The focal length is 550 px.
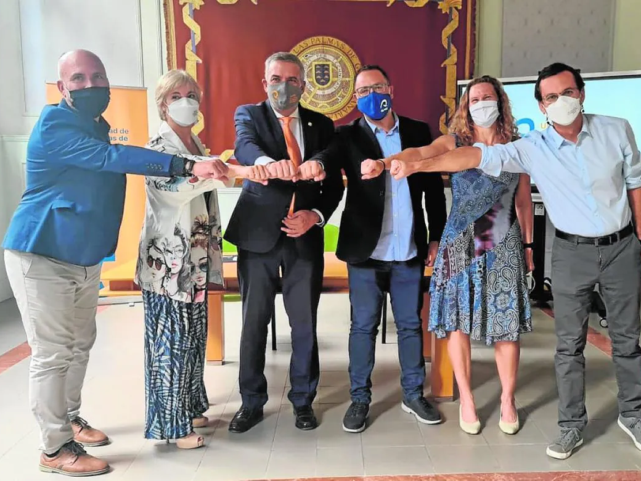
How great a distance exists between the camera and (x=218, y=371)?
3.45 metres

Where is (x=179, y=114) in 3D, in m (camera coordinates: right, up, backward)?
(-0.57, 0.51, -2.27)

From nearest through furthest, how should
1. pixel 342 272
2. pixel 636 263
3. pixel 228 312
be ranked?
pixel 636 263 → pixel 342 272 → pixel 228 312

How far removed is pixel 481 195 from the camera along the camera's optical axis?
2.41 m

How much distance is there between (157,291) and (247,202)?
21.3 inches

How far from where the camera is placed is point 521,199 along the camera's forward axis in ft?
8.10

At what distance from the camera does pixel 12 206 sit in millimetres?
5455

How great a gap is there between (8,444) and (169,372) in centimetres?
87

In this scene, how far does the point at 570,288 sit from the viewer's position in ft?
7.46

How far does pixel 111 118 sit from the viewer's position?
505 centimetres

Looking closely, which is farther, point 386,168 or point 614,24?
point 614,24

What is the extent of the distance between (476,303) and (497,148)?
698 millimetres

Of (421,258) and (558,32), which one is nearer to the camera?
(421,258)

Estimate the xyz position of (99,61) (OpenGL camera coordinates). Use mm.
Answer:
(-862, 699, -2189)

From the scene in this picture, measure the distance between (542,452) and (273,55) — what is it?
6.78ft

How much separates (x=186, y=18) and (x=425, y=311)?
3852 mm

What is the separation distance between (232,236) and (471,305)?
111cm

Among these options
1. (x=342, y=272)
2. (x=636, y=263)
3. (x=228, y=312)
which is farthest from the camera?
(x=228, y=312)

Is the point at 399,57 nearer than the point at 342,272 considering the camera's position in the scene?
No

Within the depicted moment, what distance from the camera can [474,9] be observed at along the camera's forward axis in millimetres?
5328

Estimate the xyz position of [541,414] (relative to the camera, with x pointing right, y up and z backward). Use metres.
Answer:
(1.10, -0.87, -2.71)

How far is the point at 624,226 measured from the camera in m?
2.22

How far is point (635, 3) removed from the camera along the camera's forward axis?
5.10m
